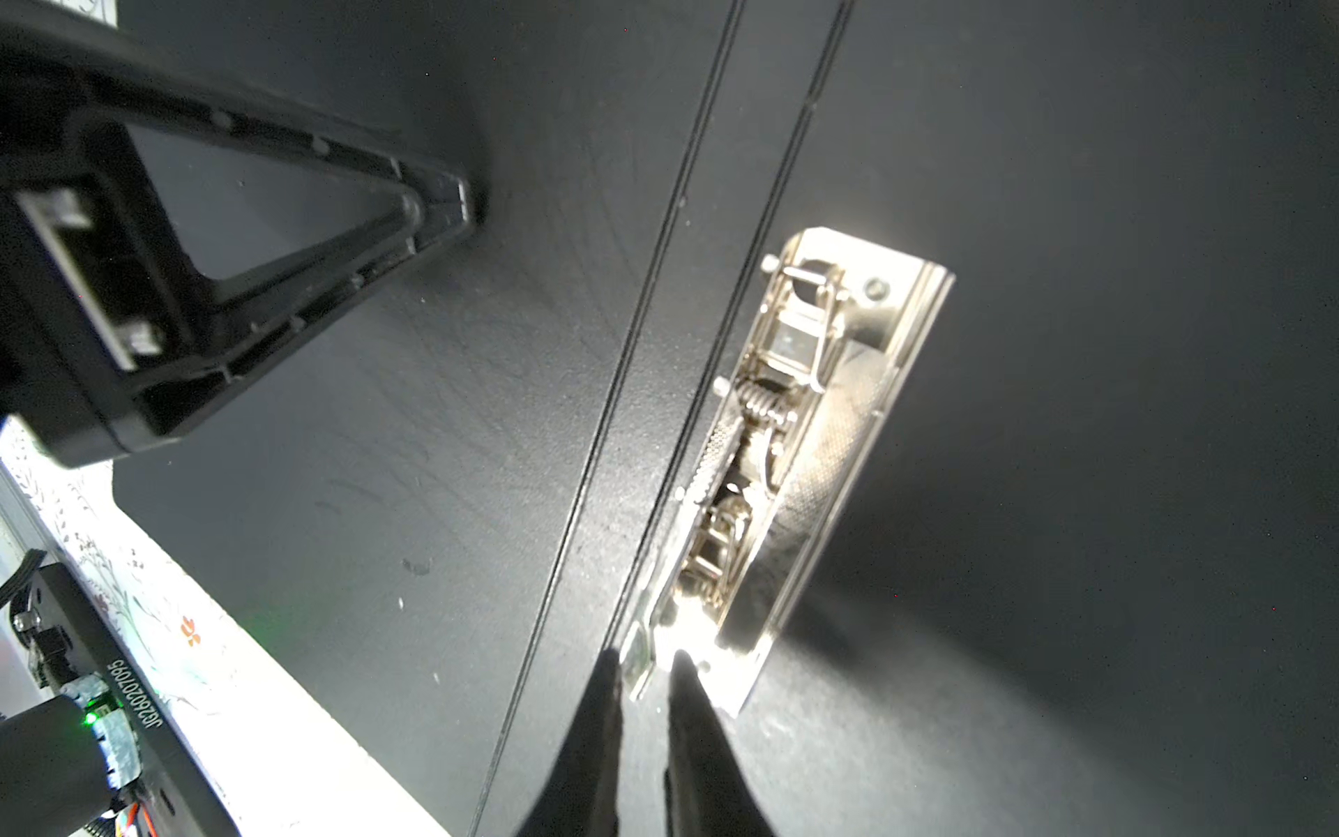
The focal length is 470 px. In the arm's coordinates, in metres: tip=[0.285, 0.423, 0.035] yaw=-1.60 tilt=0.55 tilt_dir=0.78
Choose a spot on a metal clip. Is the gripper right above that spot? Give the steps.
Metal clip: pixel (853, 300)
Spot straight below the gripper: (671, 630)
Gap right in the image ~ 0.037 m
Gap up in the image ~ 0.069 m
Image right, in the arm's axes = (cos(yaw), sin(yaw)) = (cos(-1.60), sin(-1.60)) = (-0.029, -1.000)
Image up, in the arm's axes = (-sin(yaw), cos(yaw)) = (1.000, -0.029)
Move = gap right * image right + gap up * image up = 0.037 * (-0.029, -1.000) + 0.069 * (1.000, -0.029) = (0.068, -0.039) m
Target = tip + move = (0.285, 0.423) + (0.068, -0.039) = (0.353, 0.384) m
Distance to move = sqrt(0.068**2 + (-0.039)**2) = 0.078 m
Lined up (within 0.02 m)? 0.078 >= 0.02, so no
